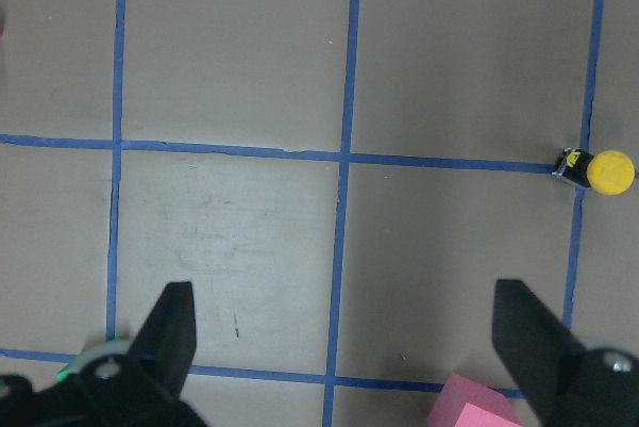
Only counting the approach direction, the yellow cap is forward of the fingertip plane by 27.1 centimetres.
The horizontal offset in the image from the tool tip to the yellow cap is 24.2 centimetres right.
